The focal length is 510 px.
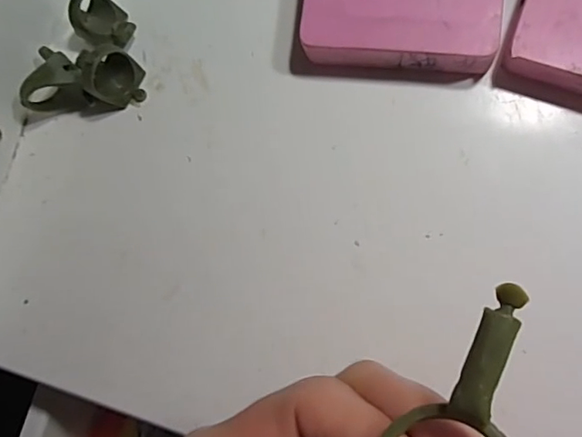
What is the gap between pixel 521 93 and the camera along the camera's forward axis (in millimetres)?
219

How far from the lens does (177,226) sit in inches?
9.74

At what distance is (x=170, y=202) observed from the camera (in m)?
0.249

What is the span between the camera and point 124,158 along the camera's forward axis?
0.838 ft

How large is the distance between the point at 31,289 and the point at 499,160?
0.751 feet

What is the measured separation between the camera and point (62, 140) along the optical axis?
262 mm

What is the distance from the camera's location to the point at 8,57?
0.814 ft

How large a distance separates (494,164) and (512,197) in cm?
1.6

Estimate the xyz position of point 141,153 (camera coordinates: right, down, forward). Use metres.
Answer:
(-0.071, -0.032, 0.255)

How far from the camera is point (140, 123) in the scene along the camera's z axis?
0.255 m

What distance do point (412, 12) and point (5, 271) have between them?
0.750ft

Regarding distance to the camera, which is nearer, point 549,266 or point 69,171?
point 549,266

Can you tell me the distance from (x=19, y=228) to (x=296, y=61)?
159 millimetres

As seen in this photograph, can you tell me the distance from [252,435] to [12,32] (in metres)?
0.220

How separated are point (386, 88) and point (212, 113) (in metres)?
0.084

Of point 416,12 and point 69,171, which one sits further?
point 69,171

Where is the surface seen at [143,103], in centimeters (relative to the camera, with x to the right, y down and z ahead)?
(-7.1, -5.7, 25.6)

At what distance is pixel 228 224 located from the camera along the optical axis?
24.3 cm

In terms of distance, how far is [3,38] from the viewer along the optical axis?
243mm

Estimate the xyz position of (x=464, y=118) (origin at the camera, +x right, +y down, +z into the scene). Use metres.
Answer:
(0.079, -0.045, 0.223)

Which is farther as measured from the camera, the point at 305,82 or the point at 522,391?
the point at 305,82
